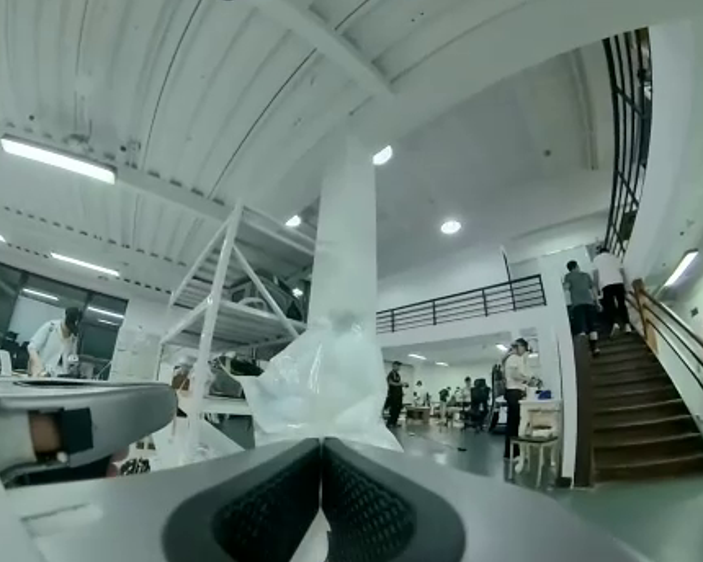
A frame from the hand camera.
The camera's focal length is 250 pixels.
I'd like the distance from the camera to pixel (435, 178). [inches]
About 220.5 inches
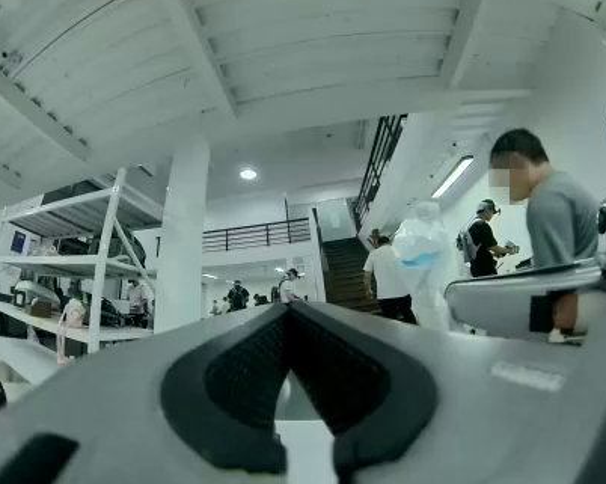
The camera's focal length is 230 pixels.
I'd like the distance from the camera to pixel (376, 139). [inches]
About 169.3 inches
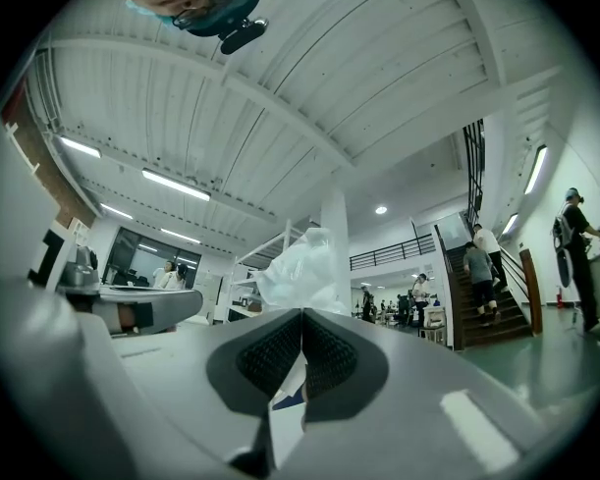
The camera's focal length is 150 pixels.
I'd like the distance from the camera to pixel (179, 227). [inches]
About 151.6 inches
